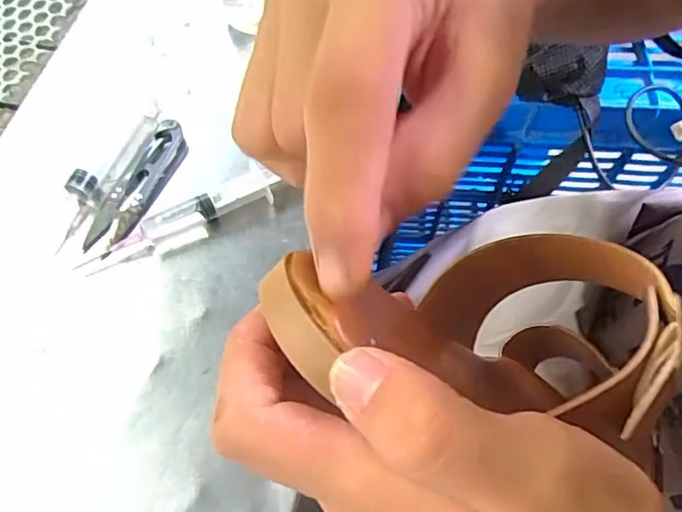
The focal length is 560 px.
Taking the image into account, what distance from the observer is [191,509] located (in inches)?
10.62

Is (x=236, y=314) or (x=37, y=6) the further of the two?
(x=37, y=6)

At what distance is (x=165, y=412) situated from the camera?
0.292 metres

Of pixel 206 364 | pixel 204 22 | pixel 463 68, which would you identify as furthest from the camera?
pixel 204 22

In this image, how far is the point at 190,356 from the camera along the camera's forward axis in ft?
1.011

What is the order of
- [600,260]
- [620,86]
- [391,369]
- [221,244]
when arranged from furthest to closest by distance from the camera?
1. [620,86]
2. [221,244]
3. [600,260]
4. [391,369]

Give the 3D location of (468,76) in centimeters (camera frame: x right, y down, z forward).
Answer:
(3.5, -4.9, 15.5)

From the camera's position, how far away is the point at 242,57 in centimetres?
42.4

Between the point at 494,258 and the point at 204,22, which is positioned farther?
the point at 204,22

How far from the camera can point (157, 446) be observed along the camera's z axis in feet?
0.929

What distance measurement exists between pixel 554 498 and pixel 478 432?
2.4cm

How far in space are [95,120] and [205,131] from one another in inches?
2.88

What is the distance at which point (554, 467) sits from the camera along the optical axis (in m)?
0.126

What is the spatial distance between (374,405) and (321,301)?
3.2cm

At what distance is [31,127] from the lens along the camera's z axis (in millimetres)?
378

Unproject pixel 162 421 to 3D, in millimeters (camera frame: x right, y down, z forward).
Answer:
(-92, 85, 290)

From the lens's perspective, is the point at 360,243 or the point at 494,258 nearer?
the point at 360,243

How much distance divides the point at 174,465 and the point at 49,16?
39.0 centimetres

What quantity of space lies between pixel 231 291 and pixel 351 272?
200 mm

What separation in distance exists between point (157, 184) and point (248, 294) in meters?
0.100

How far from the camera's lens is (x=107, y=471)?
0.279m

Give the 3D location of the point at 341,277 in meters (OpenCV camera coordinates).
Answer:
(0.000, 0.005, 0.139)

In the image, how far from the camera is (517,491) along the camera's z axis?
123 mm
